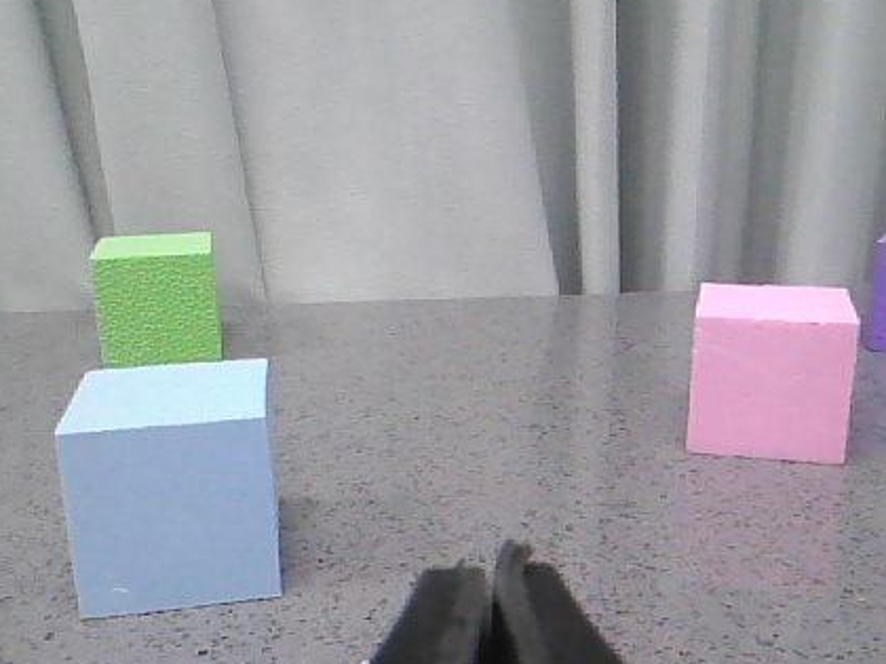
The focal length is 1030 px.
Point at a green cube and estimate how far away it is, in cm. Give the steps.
Location: (157, 298)
Edges: (96, 303), (218, 295)
Span in pixels = √((218 − 96)² + (303 − 295)²) = 122 px
True span ≈ 6.2 cm
Depth = focal length × true span / span in pixels = 1030 × 6.2 / 122 = 52.3 cm
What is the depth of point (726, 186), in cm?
72.4
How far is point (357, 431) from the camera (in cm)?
46.5
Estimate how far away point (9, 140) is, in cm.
63.5
